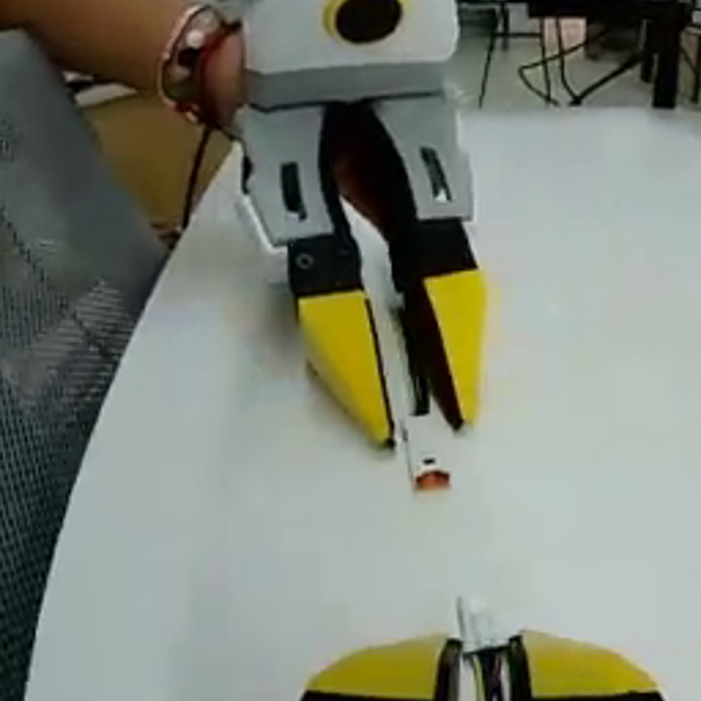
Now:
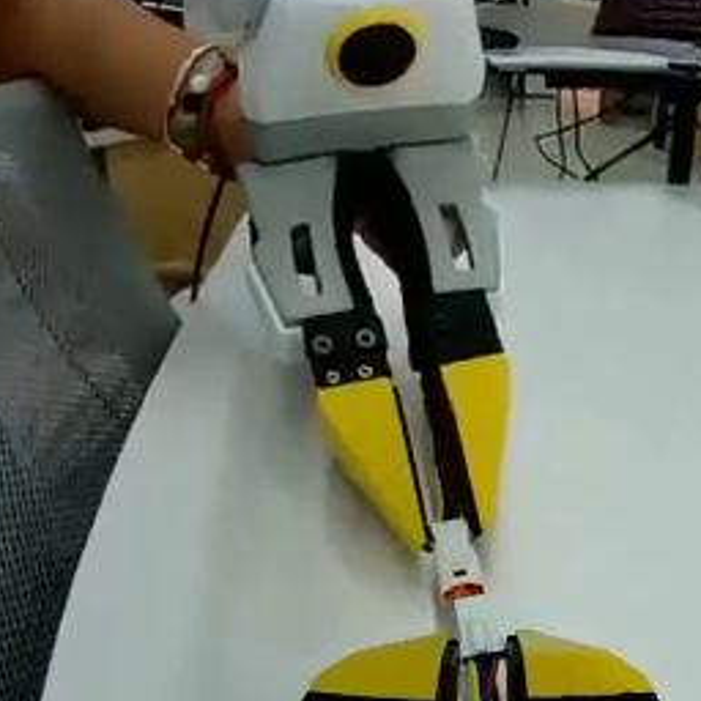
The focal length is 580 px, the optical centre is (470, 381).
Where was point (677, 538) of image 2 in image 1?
[668, 423]
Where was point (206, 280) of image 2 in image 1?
[194, 214]
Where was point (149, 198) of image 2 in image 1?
[134, 150]
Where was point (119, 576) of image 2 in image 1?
[115, 488]
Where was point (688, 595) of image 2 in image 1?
[681, 477]
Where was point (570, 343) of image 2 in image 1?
[557, 249]
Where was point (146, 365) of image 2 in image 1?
[136, 296]
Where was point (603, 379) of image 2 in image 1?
[590, 280]
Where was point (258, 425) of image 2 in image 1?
[250, 337]
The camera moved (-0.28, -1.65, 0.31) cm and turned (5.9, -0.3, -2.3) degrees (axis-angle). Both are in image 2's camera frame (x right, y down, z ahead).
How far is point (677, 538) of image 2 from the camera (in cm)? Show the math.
Same point in image 1: (668, 423)
Lens distortion: too large to triangulate
Depth by eye ≈ 17.8 cm
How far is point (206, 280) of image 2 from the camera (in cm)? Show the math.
Same point in image 1: (194, 214)
Lens distortion: too large to triangulate
Depth by eye ≈ 35.9 cm
